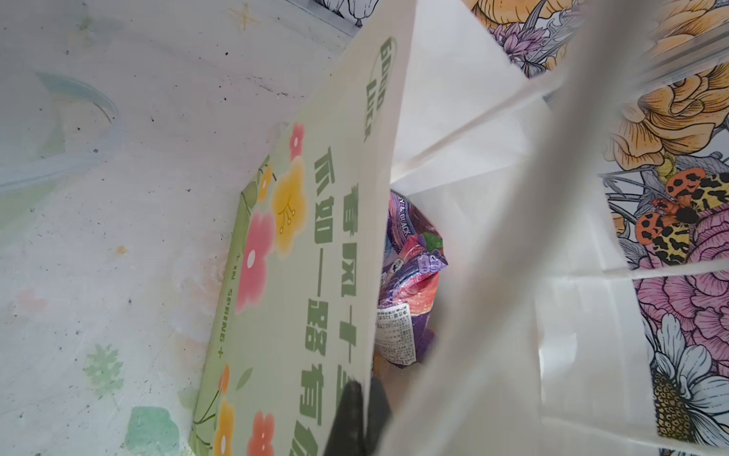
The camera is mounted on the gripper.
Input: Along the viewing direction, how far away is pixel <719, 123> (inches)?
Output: 20.1 inches
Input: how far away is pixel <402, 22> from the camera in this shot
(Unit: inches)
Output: 4.2 inches
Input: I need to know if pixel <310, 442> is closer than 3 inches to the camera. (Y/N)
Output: N
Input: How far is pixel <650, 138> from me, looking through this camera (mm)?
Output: 578 millimeters
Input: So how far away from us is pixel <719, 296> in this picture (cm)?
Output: 49.3 centimeters
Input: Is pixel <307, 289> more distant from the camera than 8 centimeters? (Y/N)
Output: Y
